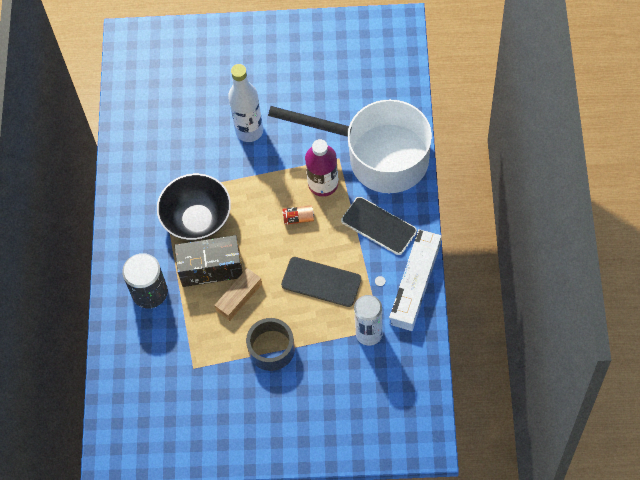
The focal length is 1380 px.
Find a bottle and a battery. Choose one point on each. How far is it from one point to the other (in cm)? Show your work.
Bottle: pixel (245, 106), depth: about 279.7 cm
Battery: pixel (298, 215), depth: about 280.6 cm
Offset across the image: about 24.5 cm
Depth offset = 280.6 - 279.7 = 0.9 cm
Distance = sqrt(offset across the image^2 + depth offset^2) = sqrt(24.5^2 + 0.9^2) = 24.5 cm
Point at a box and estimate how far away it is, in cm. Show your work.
Position in the image: (208, 261)
Opposite edges: (177, 266), (240, 256)
Size in pixels = sqrt((240 - 177)^2 + (266 - 256)^2) = 64 px
Physical size: about 12.6 cm
Depth = focal length * physical size / size in pixels = 1380 * 12.6 / 64 = 271.7 cm
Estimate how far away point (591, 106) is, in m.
3.664
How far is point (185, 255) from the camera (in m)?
2.731
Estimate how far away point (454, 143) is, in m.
3.634
